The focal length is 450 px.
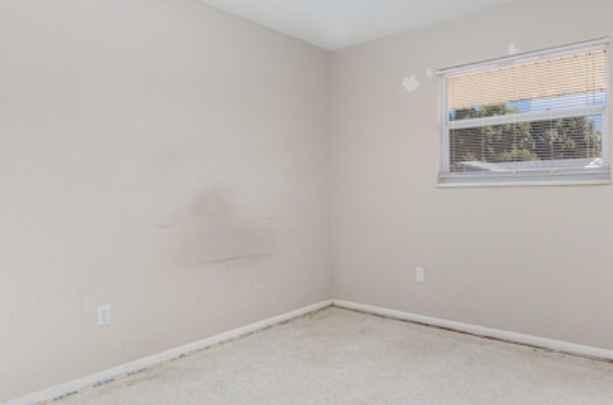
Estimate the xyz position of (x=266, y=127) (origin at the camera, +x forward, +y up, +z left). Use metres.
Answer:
(3.68, 0.61, 0.30)

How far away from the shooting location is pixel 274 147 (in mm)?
3737

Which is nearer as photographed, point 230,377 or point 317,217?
point 230,377

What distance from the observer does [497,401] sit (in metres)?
2.23

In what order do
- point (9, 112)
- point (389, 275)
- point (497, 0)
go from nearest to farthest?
1. point (9, 112)
2. point (497, 0)
3. point (389, 275)

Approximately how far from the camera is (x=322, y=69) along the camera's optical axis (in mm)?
4158

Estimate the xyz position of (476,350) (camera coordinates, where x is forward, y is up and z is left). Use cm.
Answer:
(293, -98, -114)

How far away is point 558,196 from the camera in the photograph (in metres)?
2.82

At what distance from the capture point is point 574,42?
271 centimetres

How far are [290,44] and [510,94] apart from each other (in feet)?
6.12

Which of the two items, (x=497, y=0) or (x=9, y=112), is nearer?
(x=9, y=112)

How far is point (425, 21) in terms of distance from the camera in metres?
3.40

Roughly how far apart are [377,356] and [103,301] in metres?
1.69

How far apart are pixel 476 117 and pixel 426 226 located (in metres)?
0.93

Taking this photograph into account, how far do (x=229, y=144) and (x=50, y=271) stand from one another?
140 cm

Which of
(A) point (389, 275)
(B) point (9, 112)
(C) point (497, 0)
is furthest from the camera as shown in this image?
(A) point (389, 275)

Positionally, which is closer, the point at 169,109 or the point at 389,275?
the point at 169,109

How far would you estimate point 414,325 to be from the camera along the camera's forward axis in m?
3.56

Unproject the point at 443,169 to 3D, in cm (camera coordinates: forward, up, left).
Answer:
(346, 26, -109)

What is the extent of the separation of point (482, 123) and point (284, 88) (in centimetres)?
164

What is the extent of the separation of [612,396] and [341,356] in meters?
1.54

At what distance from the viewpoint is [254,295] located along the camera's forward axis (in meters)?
3.60

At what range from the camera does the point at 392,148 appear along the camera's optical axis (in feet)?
12.3
